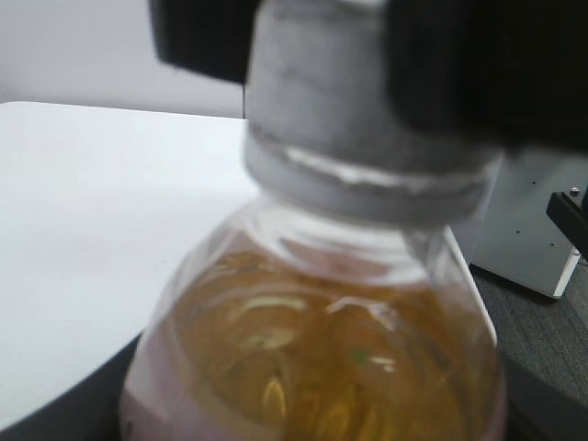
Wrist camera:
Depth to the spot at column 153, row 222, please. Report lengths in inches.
16.1 in
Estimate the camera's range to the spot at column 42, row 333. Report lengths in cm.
29.0 cm
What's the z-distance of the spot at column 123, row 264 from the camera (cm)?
35.5 cm
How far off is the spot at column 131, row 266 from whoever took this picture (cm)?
35.3 cm
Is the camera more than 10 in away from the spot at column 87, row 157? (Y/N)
Y
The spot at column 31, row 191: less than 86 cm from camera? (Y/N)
Y
